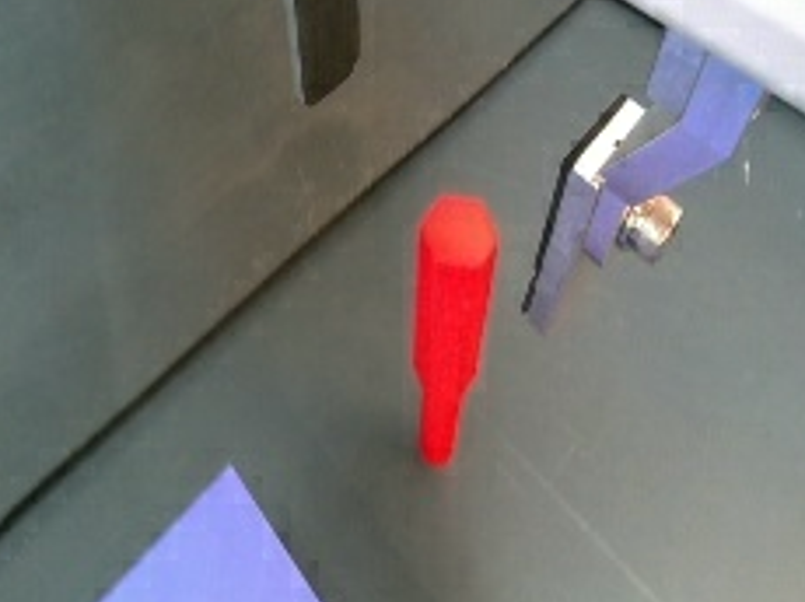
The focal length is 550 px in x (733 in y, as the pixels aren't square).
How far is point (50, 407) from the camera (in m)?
0.22
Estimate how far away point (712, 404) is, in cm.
24.0
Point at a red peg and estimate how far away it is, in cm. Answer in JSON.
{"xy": [460, 239], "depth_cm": 15.2}
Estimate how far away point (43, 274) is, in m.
0.21
